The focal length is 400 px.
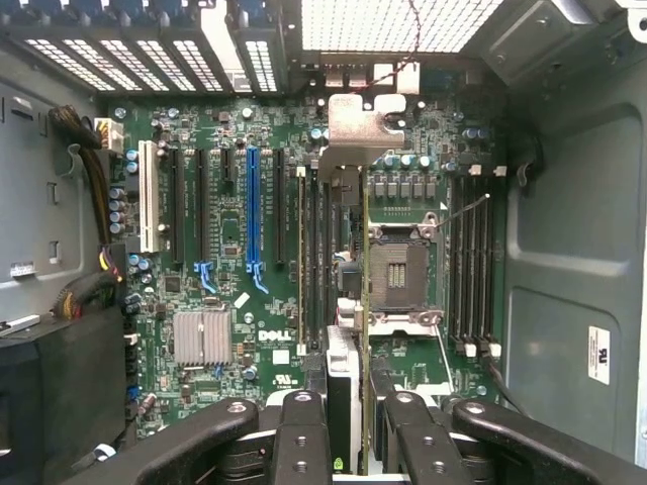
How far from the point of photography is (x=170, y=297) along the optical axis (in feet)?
1.05

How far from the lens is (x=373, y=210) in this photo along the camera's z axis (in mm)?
323

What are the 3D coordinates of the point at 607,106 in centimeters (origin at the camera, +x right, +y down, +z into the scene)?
(15.9, -7.9, 22.0)

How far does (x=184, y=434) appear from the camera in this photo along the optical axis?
8.9 centimetres

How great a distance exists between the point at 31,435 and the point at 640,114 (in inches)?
13.86

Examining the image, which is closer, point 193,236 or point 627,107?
point 627,107

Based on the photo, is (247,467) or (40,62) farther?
(40,62)

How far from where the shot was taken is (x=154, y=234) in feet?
1.01

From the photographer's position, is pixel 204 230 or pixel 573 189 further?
pixel 204 230

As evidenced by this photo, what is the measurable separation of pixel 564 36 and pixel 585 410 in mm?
213

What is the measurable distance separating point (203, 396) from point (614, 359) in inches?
11.23

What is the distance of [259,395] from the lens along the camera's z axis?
32.6cm

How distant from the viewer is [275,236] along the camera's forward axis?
1.041 feet

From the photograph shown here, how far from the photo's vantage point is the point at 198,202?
0.32m

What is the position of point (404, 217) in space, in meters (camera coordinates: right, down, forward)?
(0.067, -0.024, 0.324)

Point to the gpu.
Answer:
[345,304]

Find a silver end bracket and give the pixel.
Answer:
[359,123]

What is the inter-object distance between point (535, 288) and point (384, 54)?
0.662ft

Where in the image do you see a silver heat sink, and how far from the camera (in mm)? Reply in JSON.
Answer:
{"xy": [201, 336], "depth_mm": 315}

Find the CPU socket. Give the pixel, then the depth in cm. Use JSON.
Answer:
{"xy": [397, 271], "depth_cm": 32.4}

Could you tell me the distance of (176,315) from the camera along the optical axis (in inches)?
12.31
